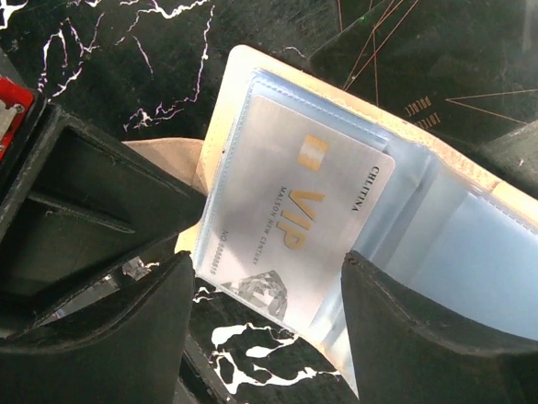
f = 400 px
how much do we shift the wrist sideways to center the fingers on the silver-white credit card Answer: Right 1.3 centimetres
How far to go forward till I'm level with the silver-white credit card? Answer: 2.0 centimetres
